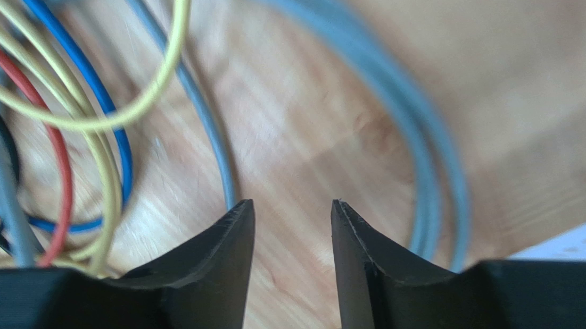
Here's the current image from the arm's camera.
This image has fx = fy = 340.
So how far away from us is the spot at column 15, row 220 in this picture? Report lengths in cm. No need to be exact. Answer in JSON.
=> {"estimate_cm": 17}
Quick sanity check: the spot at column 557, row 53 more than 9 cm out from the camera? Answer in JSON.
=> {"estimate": true}
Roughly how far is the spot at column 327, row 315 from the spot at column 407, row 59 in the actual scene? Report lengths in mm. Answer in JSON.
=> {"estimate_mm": 175}
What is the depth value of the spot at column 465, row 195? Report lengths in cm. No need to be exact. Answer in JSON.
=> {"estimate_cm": 17}
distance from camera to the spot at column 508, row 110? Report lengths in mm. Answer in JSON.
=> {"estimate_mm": 153}
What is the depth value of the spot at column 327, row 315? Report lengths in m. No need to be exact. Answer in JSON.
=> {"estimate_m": 0.24}
